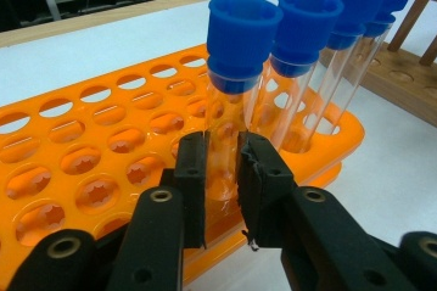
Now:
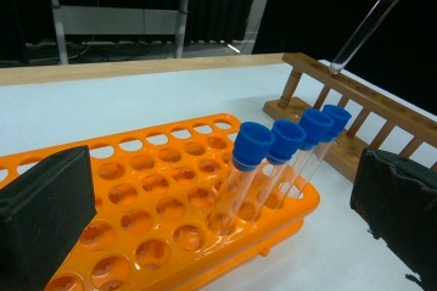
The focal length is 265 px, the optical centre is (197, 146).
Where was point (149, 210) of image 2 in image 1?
[116, 177]
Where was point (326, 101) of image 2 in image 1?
hidden
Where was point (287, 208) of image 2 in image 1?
[318, 149]
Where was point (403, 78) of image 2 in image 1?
out of view
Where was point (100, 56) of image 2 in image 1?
hidden
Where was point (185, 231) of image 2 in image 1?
hidden
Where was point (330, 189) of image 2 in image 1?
[372, 120]
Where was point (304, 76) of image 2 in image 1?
out of view
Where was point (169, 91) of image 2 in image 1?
[159, 33]
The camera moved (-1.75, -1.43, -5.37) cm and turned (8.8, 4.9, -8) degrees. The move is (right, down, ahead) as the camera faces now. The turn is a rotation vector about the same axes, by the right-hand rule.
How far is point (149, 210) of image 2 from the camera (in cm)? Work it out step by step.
Match in image 1: (116, 177)
Lens distortion: small
Without the rotation = (116, 177) rotated by (-8.8, -4.9, 8) degrees = (81, 207)
Shift in x = 81 - 149 = -68 px
Pixels from centre = 81 - 197 = -116 px
Depth = (focal length * move right - pixels from centre * move ahead) / shift = (265 * (-1.75) - (-116) * (-5.37)) / (-68) = (-463.75 - 622.92) / (-68) = -1086.67 / (-68) = 16.0 cm
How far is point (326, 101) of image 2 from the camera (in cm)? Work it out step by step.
Match in image 1: hidden, so can't triangulate
Depth by eye ≈ 43.6 cm
